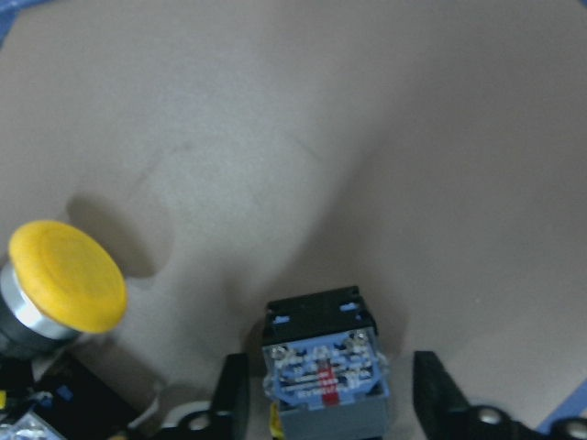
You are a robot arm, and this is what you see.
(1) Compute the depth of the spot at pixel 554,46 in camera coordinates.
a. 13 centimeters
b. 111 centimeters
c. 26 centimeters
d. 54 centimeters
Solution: a
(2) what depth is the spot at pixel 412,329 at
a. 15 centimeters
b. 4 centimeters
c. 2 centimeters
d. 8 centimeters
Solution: a
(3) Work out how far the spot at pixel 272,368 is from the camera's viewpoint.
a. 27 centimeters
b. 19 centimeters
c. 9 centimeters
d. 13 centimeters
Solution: d
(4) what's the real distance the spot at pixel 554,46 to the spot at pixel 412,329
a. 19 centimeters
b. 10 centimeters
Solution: b
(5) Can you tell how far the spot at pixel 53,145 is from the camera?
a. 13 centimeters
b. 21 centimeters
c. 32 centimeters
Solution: a
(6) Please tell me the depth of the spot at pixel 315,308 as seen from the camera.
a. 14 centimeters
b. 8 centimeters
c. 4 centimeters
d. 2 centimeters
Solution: a
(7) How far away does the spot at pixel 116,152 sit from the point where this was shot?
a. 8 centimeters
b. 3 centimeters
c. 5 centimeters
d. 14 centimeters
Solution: d
